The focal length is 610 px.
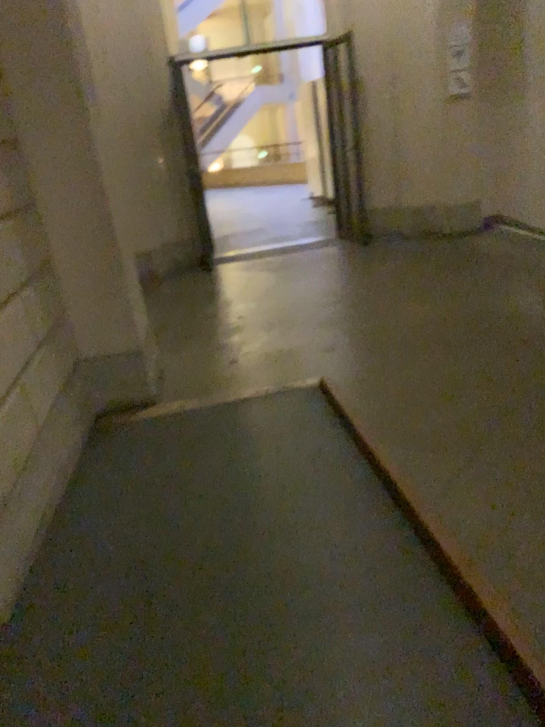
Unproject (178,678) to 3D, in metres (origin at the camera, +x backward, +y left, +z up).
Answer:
(-1.41, 0.21, -0.75)

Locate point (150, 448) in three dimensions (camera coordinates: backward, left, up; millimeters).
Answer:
(-2793, 553, -427)

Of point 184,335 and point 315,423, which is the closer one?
point 315,423

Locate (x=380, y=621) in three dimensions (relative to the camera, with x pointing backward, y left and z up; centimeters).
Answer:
(-150, -27, -65)

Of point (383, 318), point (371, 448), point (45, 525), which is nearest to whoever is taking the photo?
point (45, 525)

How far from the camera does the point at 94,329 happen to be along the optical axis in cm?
324

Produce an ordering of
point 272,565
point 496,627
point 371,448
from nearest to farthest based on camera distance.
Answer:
point 496,627, point 272,565, point 371,448

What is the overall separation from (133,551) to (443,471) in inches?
48.0

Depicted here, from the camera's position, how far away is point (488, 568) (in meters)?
1.89

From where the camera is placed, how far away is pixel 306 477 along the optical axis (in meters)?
2.31

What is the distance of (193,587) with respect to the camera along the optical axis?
1740 millimetres

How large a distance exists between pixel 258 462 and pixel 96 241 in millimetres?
1455

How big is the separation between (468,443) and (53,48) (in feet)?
8.45

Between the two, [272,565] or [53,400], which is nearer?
[272,565]

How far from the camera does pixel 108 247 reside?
3146mm

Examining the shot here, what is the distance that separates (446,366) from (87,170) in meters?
2.13

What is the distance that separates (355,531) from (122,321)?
1.87 metres

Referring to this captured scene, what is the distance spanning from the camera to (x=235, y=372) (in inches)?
146

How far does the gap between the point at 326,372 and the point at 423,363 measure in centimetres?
55

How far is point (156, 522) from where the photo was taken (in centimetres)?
213

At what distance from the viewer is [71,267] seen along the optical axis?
313 cm

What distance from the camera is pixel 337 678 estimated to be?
1.35m
